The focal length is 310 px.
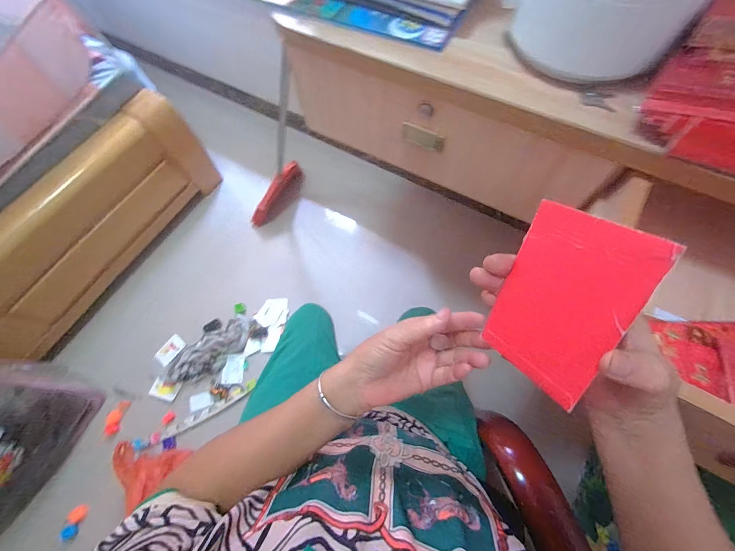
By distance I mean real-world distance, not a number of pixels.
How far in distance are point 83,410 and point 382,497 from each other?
1282 mm

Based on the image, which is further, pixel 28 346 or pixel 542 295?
pixel 28 346

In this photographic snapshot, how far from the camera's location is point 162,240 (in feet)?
4.410

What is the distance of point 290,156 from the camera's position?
4.239 ft

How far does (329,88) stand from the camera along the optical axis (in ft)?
1.702

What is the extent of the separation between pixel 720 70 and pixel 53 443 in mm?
1695

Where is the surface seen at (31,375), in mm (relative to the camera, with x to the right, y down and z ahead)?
(-1002, 298, 921)

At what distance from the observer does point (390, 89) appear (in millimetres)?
462

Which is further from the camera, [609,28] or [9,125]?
[9,125]

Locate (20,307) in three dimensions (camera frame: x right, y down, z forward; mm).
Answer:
(-1135, 105, 1010)

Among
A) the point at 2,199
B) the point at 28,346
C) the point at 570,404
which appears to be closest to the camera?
the point at 570,404

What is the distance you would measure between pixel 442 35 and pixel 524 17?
9.9cm

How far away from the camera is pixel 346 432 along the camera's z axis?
0.384m

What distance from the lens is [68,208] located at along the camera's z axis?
3.305 ft

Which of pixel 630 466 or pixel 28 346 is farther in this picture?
pixel 28 346

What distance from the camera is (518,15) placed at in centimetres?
36.7

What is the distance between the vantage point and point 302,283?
1.403 m

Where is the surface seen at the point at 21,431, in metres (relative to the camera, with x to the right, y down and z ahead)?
(-1.033, 0.464, 0.921)

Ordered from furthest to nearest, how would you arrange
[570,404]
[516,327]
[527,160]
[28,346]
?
[28,346], [527,160], [516,327], [570,404]

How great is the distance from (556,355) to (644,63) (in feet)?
1.177

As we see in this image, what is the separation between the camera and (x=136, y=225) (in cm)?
122.9

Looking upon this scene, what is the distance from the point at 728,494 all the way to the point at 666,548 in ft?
1.702

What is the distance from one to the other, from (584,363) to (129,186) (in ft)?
4.724
